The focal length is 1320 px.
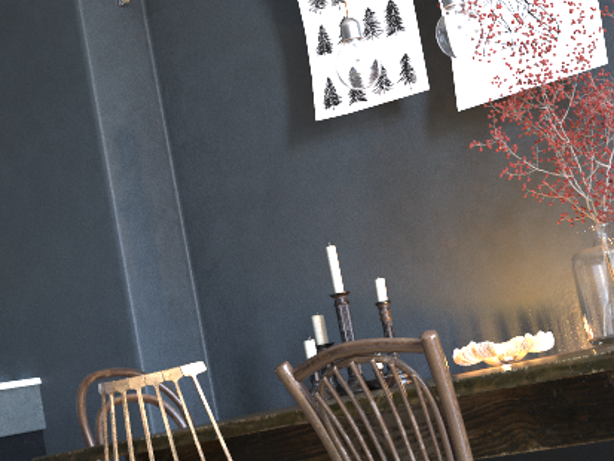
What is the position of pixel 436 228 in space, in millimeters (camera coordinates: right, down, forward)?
(373, -7, 3806)

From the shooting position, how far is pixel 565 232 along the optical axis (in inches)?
140

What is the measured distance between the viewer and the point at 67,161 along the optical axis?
4.33 m

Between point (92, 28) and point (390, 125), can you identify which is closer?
point (390, 125)

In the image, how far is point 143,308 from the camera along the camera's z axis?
13.8ft

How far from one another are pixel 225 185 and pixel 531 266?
1.15 metres

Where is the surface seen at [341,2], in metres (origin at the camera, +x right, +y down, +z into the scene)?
(0.10, -0.67, 3.88)

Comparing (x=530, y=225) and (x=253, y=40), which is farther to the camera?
(x=253, y=40)

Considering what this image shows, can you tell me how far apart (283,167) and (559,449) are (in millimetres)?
1238

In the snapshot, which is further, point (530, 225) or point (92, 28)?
point (92, 28)

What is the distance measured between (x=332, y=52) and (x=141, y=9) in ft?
3.00

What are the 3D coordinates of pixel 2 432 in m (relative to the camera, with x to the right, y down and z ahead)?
(-0.99, 0.65, 4.29)

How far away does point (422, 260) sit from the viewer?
384 centimetres

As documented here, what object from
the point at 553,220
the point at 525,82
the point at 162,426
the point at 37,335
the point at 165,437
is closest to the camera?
the point at 165,437

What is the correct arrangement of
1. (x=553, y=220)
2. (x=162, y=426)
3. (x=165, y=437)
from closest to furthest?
(x=165, y=437) → (x=553, y=220) → (x=162, y=426)

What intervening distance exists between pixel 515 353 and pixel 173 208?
1579 mm

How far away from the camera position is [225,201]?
170 inches

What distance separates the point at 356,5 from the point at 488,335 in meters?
1.03

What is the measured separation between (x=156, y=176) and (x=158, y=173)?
0.05 feet

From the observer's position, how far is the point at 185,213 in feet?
14.5

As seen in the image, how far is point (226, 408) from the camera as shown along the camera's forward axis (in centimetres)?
432

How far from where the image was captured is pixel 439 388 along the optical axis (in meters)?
2.07

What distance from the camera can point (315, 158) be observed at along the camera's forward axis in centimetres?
407
